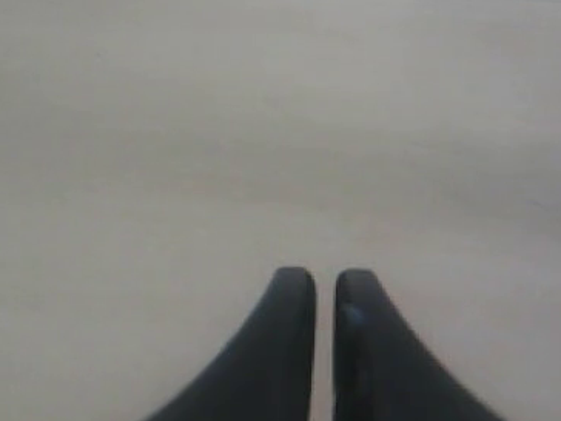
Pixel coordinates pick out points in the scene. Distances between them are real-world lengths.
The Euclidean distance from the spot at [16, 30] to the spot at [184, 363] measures 13.8 in.
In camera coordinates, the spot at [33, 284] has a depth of 14.4 in.
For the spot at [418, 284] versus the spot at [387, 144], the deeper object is the spot at [387, 144].
